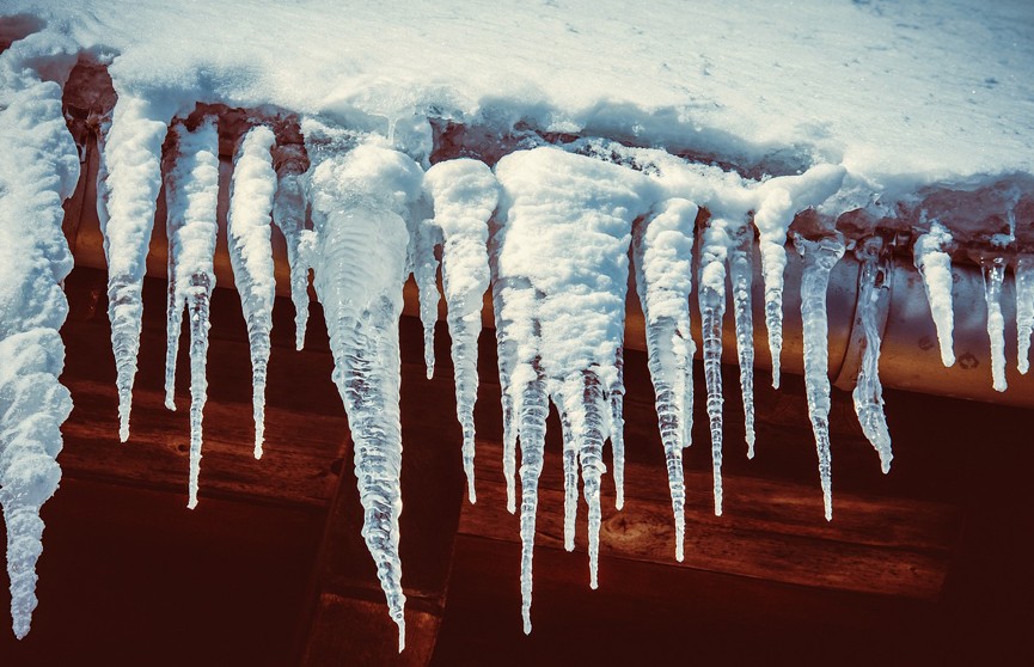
The breadth of the wooden plank at (750, 532) is about 12 cm.
Judging by eye, the wooden plank at (750, 532) is 147 cm from the camera.
